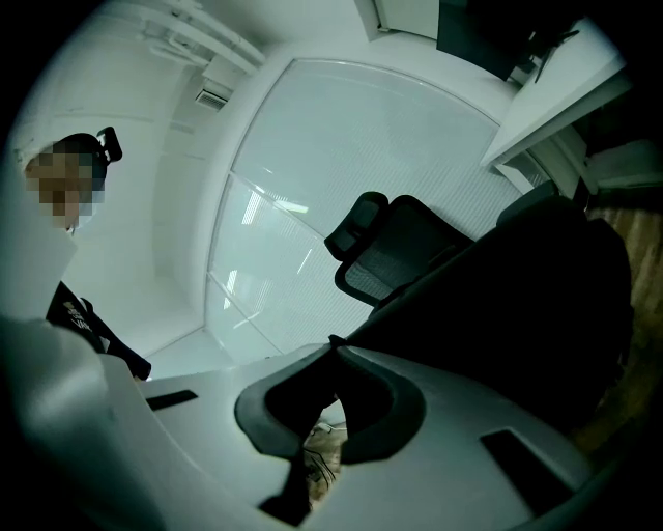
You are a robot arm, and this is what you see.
Prompt: In this picture, how far from the camera is the surface at column 298, row 186? (Unit: cm) Just the number.
Response: 103.8

Prompt: Of the surface at column 301, row 132 and the surface at column 233, row 295, which is a longer way from the camera?
Response: surface at column 233, row 295

Prompt: What distance separates the surface at column 242, row 161 from the camera? (Unit: cm) Just the number.
Response: 119.0

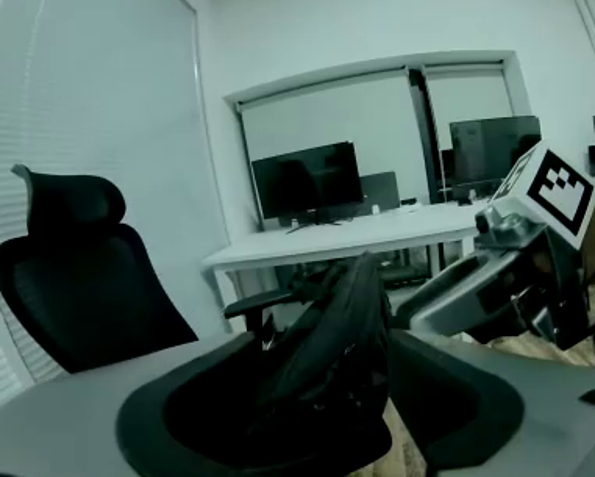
Prompt: In this picture, how far from the camera is the surface at column 174, row 41? (Unit: cm) Just the number.
Response: 113.3

Prompt: Of the surface at column 328, row 172 and the surface at column 427, row 230, which is a longer way from the camera?
Response: surface at column 328, row 172

Prompt: What distance separates the surface at column 384, row 107 from the camera? (Unit: cm) Just the number.
Response: 161.2

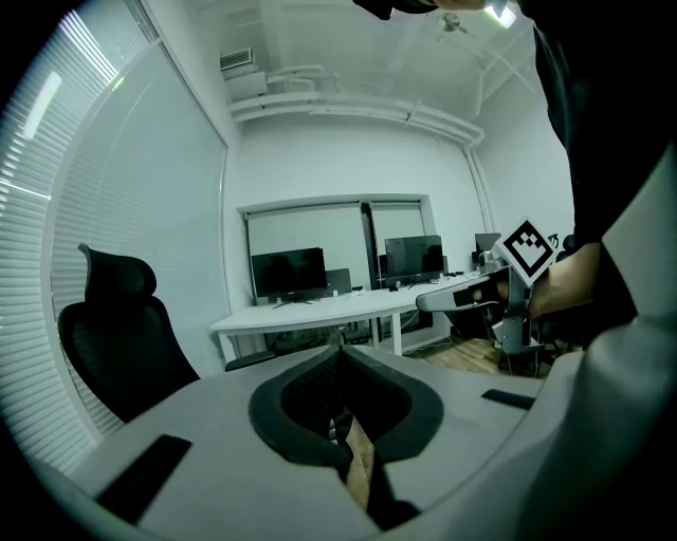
Prompt: In this picture, how far from the camera is the surface at column 441, row 225? (Unit: cm) Just the number.
Response: 199.2

Prompt: Of the surface at column 464, row 225 and the surface at column 239, row 261, which is a longer way from the camera?
Response: surface at column 464, row 225

Prompt: What distance separates the surface at column 215, row 155 from the camera? (Unit: cm) Just the number.
Response: 112.6

